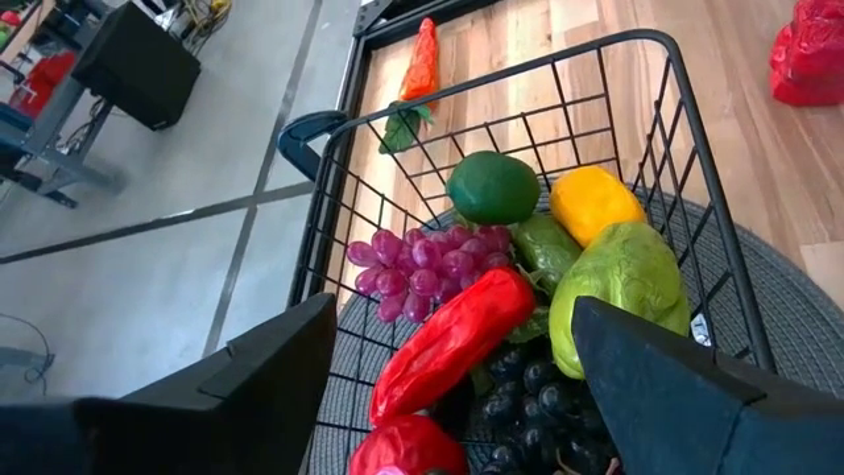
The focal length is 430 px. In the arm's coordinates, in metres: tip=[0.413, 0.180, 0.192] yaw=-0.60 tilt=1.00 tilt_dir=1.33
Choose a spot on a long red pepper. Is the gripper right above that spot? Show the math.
Long red pepper: at (449, 339)
Going straight down, the gripper lands at: (581, 410)
Gap right in the picture: about -0.062 m
Gap up in the picture: about 0.040 m
Picture right, in the arm's axes = (cos(yaw), sin(yaw)) = (cos(-0.60), sin(-0.60)) = (0.825, -0.565)
Picture up, in the arm's axes = (-sin(yaw), cos(yaw)) = (0.565, 0.825)
Move = gap right * picture right + gap up * picture up = -0.062 * (0.825, -0.565) + 0.040 * (0.565, 0.825) = (-0.029, 0.068) m
Target = tip + move = (0.413, 0.180) + (-0.029, 0.068) = (0.384, 0.248) m
Distance to move = sqrt((-0.029)^2 + 0.068^2) = 0.074 m
Lined up (within 0.02 m)? 0.074 >= 0.02, so no
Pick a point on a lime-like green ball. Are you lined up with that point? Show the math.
Lime-like green ball: at (492, 188)
Going straight down, the gripper lands at: (581, 410)
Gap right in the picture: about -0.025 m
Gap up in the picture: about 0.132 m
Picture right, in the arm's axes = (cos(yaw), sin(yaw)) = (cos(-0.60), sin(-0.60)) = (0.825, -0.565)
Picture up, in the arm's axes = (-sin(yaw), cos(yaw)) = (0.565, 0.825)
Move = gap right * picture right + gap up * picture up = -0.025 * (0.825, -0.565) + 0.132 * (0.565, 0.825) = (0.054, 0.123) m
Target = tip + move = (0.413, 0.180) + (0.054, 0.123) = (0.467, 0.303) m
Distance to move = sqrt(0.054^2 + 0.123^2) = 0.134 m
Lined up (within 0.02 m)? 0.134 >= 0.02, so no
